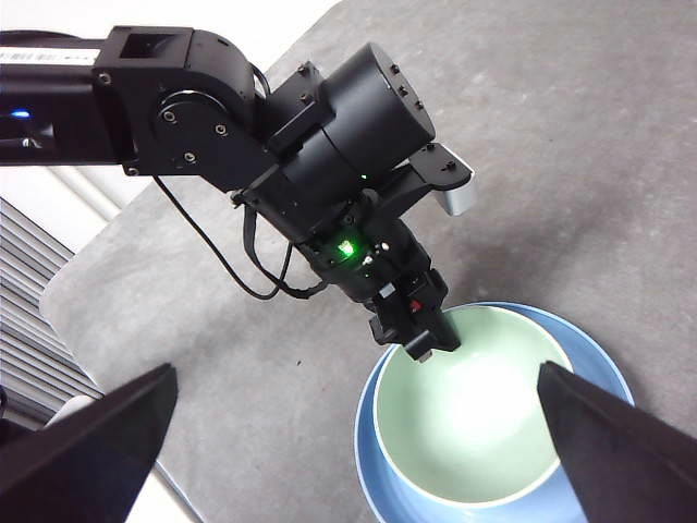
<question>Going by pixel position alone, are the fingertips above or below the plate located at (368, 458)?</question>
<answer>Above.</answer>
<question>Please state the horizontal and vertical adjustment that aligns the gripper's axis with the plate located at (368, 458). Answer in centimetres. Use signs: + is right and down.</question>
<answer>0.8, 20.5</answer>
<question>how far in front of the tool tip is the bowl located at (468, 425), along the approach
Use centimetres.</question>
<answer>19.8</answer>
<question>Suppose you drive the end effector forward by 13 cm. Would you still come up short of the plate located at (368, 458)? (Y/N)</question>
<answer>Y.</answer>
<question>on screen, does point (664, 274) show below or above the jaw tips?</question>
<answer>Above.</answer>
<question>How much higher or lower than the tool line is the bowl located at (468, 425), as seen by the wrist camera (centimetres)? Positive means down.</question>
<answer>18.0</answer>
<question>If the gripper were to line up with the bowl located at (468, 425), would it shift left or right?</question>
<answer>right</answer>
